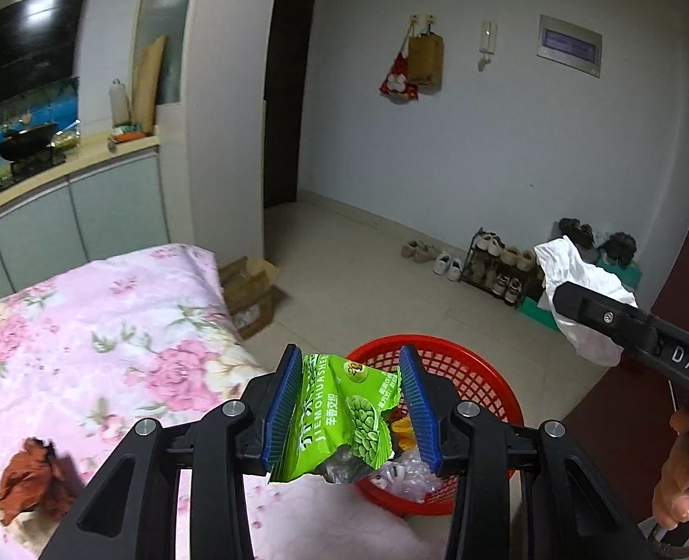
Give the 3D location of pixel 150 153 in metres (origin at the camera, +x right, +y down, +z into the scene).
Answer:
(-0.737, -0.478, 0.889)

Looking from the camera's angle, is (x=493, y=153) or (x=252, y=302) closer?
(x=252, y=302)

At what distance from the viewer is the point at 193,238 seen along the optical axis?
37.88 inches

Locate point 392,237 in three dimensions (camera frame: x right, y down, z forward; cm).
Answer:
(33.8, -29.7, 207.8)

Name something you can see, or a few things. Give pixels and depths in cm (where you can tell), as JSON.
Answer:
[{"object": "crumpled green snack wrapper", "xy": [343, 418], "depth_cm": 8.7}, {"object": "red mesh basket", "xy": [464, 355]}, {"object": "open cardboard box", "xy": [251, 292], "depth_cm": 108.8}, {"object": "crumpled red-brown scrap", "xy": [32, 477]}, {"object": "pink floral quilt", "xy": [105, 336], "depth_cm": 24.9}]

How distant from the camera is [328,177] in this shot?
7.501 feet

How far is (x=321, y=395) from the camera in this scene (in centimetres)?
9.6

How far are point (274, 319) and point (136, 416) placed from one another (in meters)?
1.113

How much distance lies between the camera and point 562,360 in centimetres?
120.6

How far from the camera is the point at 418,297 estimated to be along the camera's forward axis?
1.528 metres

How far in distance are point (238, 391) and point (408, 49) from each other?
1.992 meters

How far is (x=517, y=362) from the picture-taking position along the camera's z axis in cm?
119.3

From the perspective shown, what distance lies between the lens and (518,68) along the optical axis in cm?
113.6

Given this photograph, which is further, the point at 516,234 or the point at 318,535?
the point at 516,234

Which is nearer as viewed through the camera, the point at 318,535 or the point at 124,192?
the point at 318,535

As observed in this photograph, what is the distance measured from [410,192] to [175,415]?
1.957 metres

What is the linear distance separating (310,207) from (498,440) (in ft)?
8.038

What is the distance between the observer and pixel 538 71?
1074 mm
